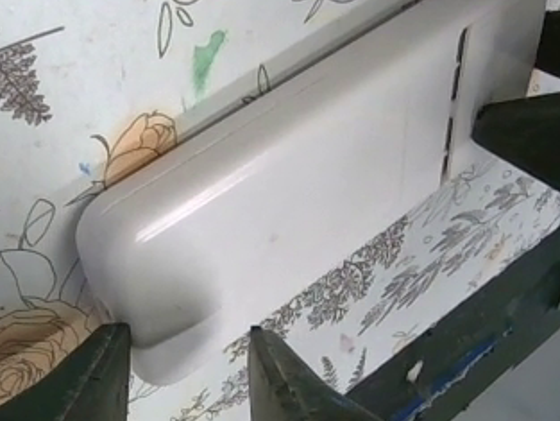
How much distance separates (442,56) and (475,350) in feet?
0.81

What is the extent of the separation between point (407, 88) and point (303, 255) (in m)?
0.04

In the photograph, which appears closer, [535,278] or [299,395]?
[299,395]

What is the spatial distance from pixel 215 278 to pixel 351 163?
4.2 cm

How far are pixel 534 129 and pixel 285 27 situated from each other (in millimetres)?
71

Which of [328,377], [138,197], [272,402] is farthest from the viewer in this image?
[328,377]

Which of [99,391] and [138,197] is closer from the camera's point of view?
[99,391]

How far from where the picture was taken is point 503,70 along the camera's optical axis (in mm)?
196

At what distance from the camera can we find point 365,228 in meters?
0.19

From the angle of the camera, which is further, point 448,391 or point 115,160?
point 448,391

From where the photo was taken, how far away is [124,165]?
0.459 feet

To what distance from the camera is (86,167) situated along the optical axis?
0.436ft

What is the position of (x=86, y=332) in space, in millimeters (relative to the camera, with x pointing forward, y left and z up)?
(156, 44, -28)

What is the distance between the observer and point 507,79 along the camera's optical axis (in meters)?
0.20

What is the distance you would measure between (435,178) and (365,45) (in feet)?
0.16

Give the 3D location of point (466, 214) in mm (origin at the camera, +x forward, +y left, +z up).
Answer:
(277, -70, -2)

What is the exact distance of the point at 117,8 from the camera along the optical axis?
12.1 cm

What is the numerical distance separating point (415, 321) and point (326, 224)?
14.3 cm

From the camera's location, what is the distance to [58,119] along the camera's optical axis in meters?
0.12

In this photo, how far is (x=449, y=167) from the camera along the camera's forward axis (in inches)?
7.94

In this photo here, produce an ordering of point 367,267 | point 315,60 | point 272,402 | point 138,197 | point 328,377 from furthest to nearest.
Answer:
point 328,377 > point 367,267 > point 315,60 > point 138,197 > point 272,402

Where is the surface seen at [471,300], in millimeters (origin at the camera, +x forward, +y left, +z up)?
(339, -89, -42)

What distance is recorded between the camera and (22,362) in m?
0.14
